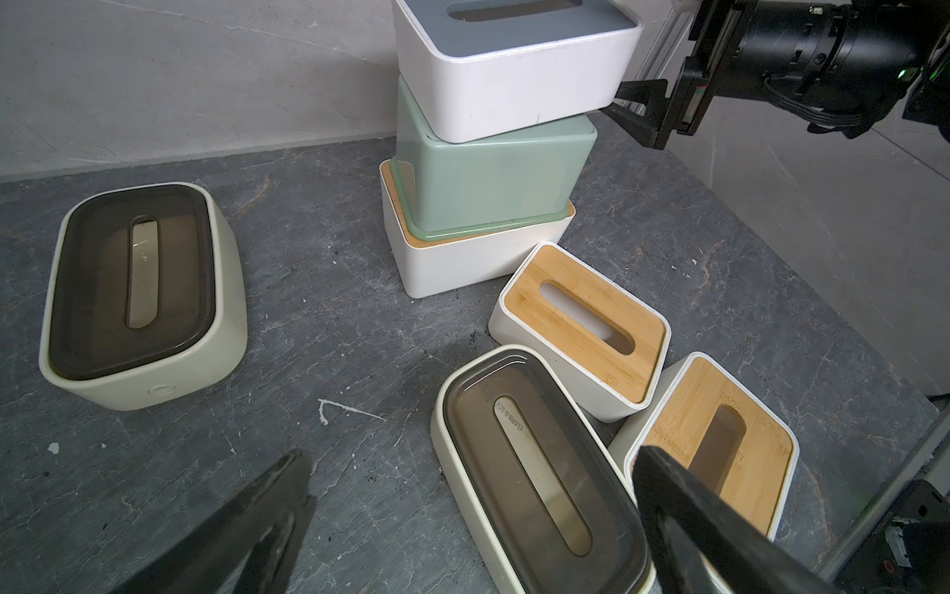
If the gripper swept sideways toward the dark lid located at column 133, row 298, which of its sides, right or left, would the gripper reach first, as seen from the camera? Right
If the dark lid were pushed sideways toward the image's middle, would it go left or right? Right
